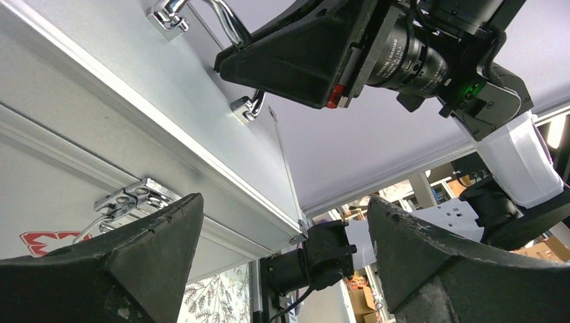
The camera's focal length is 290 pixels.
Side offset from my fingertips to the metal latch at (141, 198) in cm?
Left: 7.3 cm.
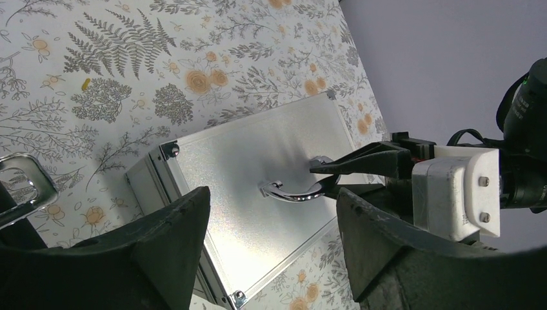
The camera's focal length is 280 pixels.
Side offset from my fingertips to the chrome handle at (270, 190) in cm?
Left: 0.2 cm.
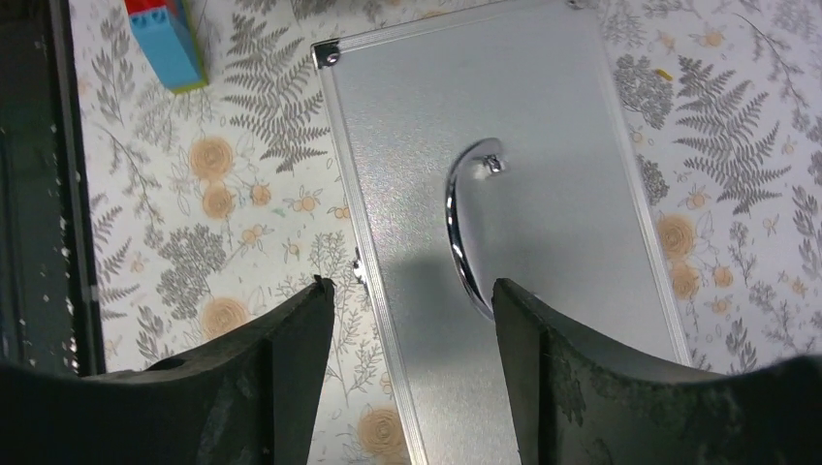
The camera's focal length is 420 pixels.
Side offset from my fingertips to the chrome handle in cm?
Right: 3.5 cm.
